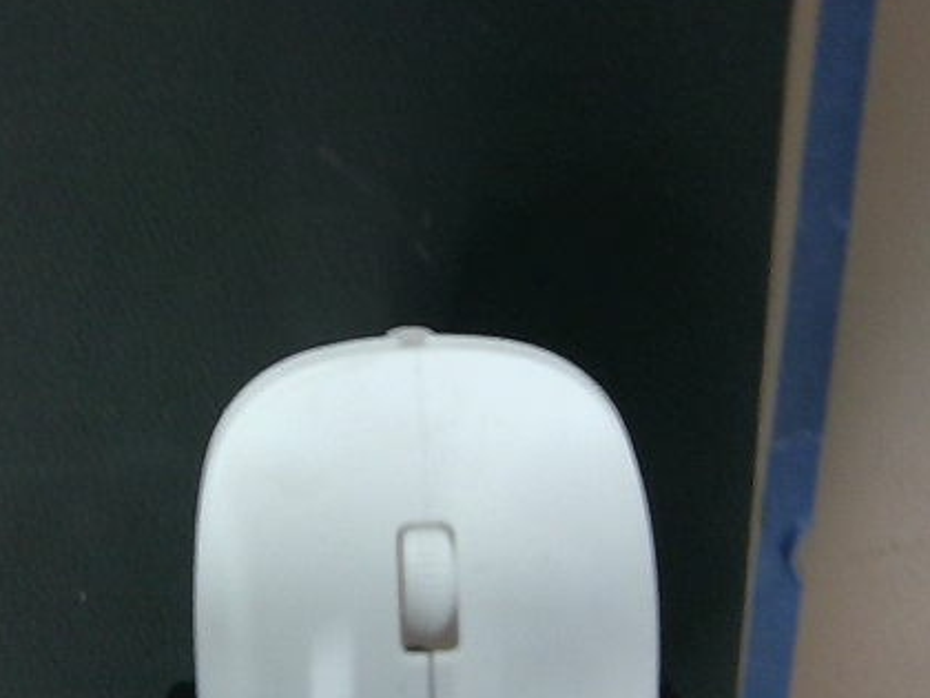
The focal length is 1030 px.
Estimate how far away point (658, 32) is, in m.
0.181
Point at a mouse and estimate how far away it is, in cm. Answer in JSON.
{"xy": [428, 672], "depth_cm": 12.6}
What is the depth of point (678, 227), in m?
0.188
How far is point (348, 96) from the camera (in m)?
0.181
